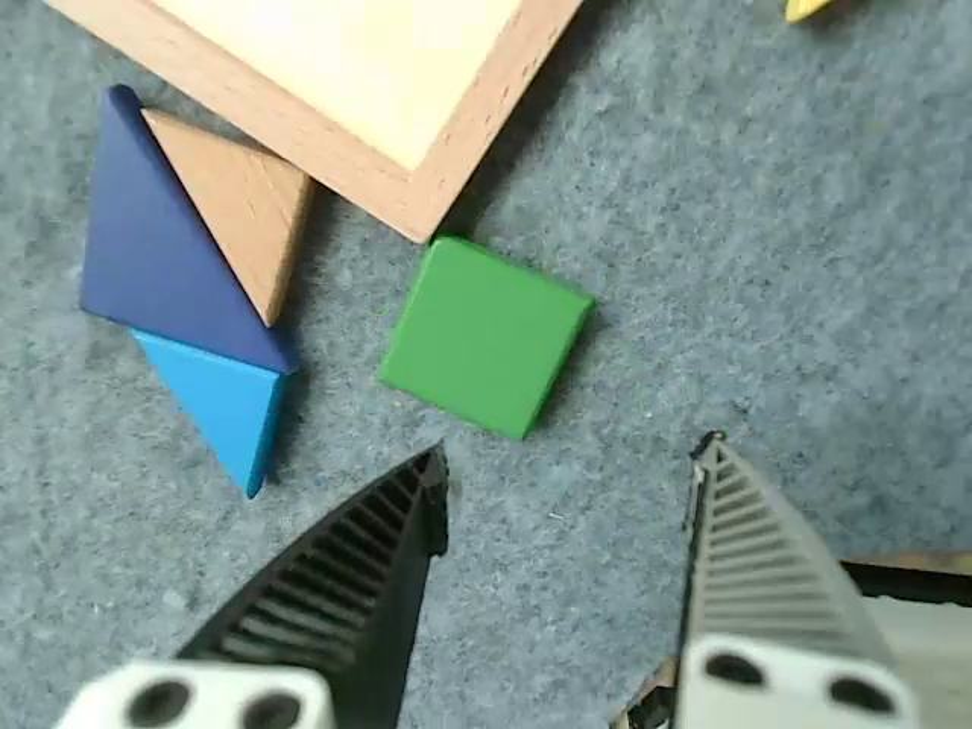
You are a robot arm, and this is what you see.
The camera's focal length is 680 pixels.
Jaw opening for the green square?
roughly 3.5 cm
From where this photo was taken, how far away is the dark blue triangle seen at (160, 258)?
Roughly 14.2 cm from the viewpoint.
